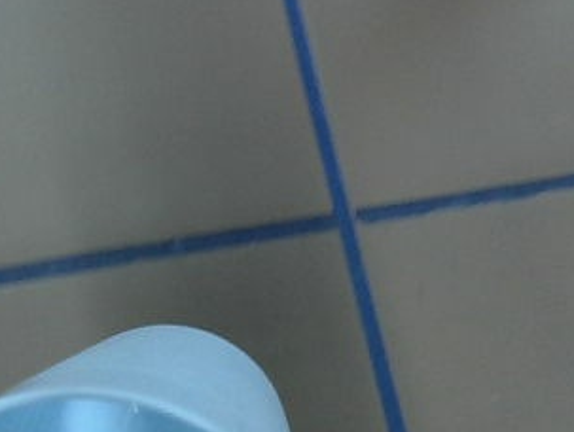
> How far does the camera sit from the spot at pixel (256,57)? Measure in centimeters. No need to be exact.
about 53 centimeters
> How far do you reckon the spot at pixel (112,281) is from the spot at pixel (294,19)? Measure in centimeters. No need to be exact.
about 20 centimeters
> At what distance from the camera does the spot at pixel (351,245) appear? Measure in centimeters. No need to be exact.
about 51 centimeters
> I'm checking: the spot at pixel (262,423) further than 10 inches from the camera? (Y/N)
N
